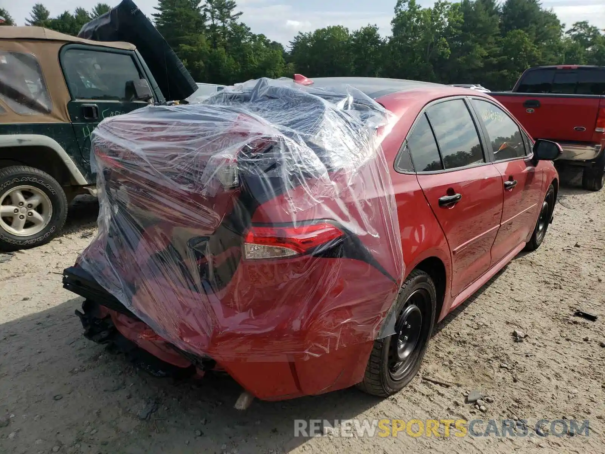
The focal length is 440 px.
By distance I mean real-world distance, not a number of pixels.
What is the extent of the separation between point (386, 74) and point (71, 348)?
50.7m

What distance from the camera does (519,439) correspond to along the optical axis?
2246mm

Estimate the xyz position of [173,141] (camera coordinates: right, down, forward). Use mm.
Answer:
(-576, -380, 1954)

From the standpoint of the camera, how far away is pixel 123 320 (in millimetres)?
2240

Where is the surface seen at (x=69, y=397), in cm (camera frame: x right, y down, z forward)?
(-127, 92, 238)

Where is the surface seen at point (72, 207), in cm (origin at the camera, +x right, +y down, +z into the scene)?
(-311, -26, 591)

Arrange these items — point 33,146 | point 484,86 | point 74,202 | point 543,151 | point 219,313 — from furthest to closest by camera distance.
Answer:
point 484,86 → point 74,202 → point 33,146 → point 543,151 → point 219,313

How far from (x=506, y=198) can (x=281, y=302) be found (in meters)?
2.25

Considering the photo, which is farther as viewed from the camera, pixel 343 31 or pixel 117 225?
pixel 343 31

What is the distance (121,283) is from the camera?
2188 millimetres

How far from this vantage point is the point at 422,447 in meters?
2.16

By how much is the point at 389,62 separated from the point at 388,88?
50801mm

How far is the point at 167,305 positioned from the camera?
1.93m

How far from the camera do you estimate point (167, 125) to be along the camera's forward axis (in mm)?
2090

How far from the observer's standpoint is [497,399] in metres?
2.51

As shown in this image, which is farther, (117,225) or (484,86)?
(484,86)

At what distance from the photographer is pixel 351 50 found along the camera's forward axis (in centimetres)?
5250

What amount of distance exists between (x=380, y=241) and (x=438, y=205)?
2.04ft

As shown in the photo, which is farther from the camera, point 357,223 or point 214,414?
point 214,414

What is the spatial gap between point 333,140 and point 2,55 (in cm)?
406

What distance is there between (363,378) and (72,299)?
2.45 meters

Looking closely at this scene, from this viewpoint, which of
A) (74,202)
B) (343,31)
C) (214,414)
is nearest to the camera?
(214,414)

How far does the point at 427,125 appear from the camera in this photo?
8.49ft
